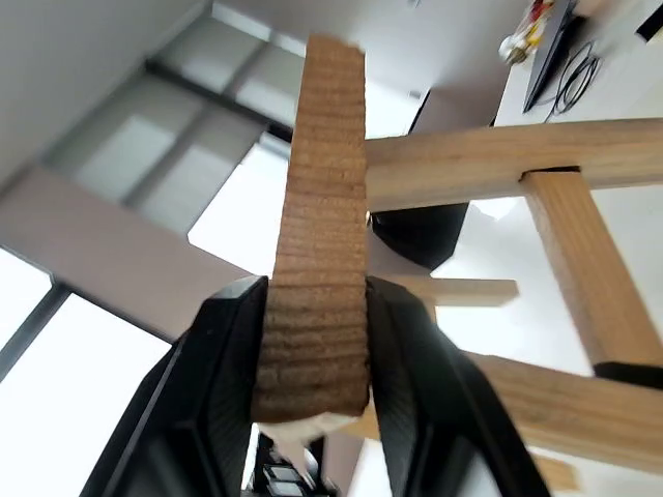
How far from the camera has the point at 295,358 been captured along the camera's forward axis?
0.080 metres

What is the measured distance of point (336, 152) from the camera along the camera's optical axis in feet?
0.371

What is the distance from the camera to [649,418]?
0.096m

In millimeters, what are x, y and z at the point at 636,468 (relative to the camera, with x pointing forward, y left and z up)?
(95, -97, -63)

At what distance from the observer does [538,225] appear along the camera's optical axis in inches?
5.16

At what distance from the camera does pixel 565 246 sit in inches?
4.70

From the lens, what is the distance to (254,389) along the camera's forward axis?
0.252 feet

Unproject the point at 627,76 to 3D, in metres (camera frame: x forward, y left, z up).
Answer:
(0.422, -0.417, 0.260)

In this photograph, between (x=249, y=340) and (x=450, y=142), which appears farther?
(x=450, y=142)

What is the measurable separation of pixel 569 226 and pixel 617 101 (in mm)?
471

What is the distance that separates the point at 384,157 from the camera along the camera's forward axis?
0.408 ft

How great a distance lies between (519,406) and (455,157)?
0.299 ft

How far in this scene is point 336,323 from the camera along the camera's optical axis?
8.5 centimetres

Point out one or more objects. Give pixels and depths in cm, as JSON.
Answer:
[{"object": "crossbar", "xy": [576, 264], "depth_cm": 11.6}]

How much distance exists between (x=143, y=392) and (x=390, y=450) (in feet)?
0.169

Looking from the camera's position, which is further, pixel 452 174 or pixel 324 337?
pixel 452 174

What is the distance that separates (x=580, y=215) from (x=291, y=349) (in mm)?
125

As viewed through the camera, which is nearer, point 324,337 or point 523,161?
point 324,337
